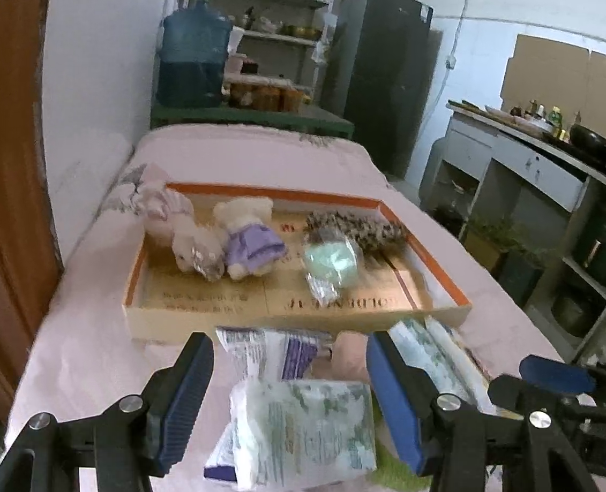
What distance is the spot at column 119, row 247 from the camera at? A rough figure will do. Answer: Estimated at 12 inches.
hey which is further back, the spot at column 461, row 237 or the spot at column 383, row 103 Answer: Farther: the spot at column 383, row 103
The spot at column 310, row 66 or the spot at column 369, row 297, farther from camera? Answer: The spot at column 310, row 66 is further away.
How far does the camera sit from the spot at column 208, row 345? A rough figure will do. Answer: Its depth is about 4 inches.
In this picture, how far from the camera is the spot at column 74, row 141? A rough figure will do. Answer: 11 inches, roughly.
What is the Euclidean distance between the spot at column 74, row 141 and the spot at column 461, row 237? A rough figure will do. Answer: Estimated: 63 inches.
